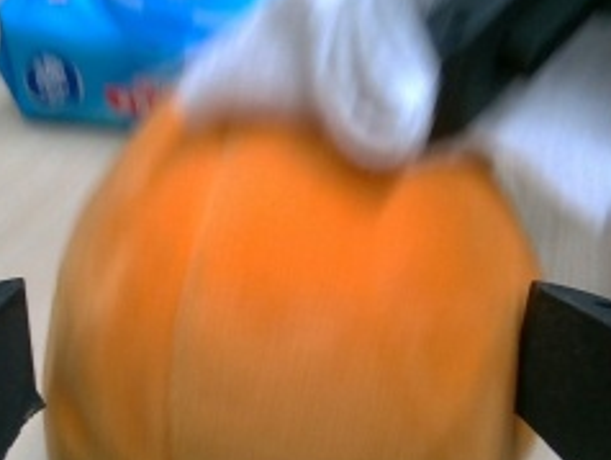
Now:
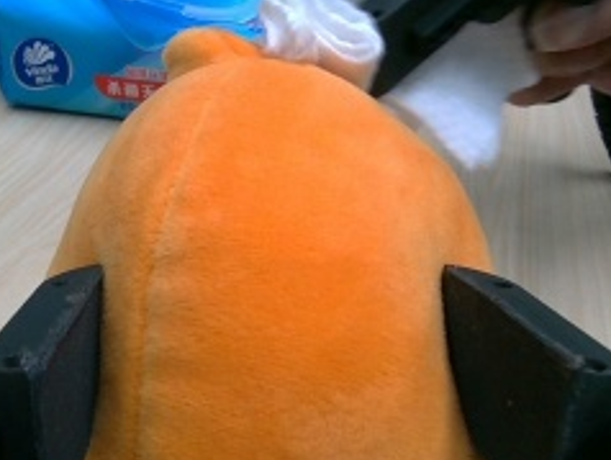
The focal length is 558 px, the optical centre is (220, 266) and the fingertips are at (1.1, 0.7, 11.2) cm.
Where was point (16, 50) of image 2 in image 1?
[28, 68]
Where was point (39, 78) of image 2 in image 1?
[51, 93]
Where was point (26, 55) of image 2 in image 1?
[38, 72]
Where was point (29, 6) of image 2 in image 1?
[39, 26]
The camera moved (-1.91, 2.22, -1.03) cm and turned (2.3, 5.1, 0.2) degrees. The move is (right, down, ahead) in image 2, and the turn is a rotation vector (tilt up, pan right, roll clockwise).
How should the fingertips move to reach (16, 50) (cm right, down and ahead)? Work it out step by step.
Same point in image 1: (28, 68)
Lens distortion: small
With the camera's turn undone = (28, 68) rotated by (-2.3, -5.1, -0.2) degrees = (-27, 87)
Disparity in x = -27 - 16 = -43 px
Pixels from centre = -27 - 220 = -247 px
Depth = (focal length * move right - pixels from centre * move ahead) / disparity = (558 * (-1.91) - (-247) * (-1.03)) / (-43) = (-1065.78 - 254.41) / (-43) = -1320.19 / (-43) = 30.7 cm
Right of the camera = (x - centre x) * depth / focal length = (16 - 220) * 30.7 / 558 = -11.2 cm
Down from the camera = (y - centre y) * depth / focal length = (50 - 266) * 30.7 / 558 = -11.9 cm
From the fingertips = (right, down, depth) - fingertips = (-11.2, -11.9, 30.7) - (1.1, 0.7, 11.2) = (-12.3, -12.6, 19.5) cm
Between the fingers? no
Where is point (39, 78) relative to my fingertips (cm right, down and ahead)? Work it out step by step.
Same point in image 1: (51, 93)
Lens distortion: small
With the camera's turn undone = (51, 93) rotated by (-2.3, -5.1, -0.2) degrees = (-3, 113)
Disparity in x = -3 - 39 = -42 px
Pixels from centre = -3 - 220 = -223 px
Depth = (focal length * move right - pixels from centre * move ahead) / disparity = (558 * (-1.91) - (-223) * (-1.03)) / (-42) = (-1065.78 - 229.69) / (-42) = -1295.47 / (-42) = 30.8 cm
Right of the camera = (x - centre x) * depth / focal length = (39 - 220) * 30.8 / 558 = -10.0 cm
Down from the camera = (y - centre y) * depth / focal length = (78 - 266) * 30.8 / 558 = -10.4 cm
From the fingertips = (right, down, depth) - fingertips = (-10.0, -10.4, 30.8) - (1.1, 0.7, 11.2) = (-11.1, -11.1, 19.6) cm
Between the fingers? no
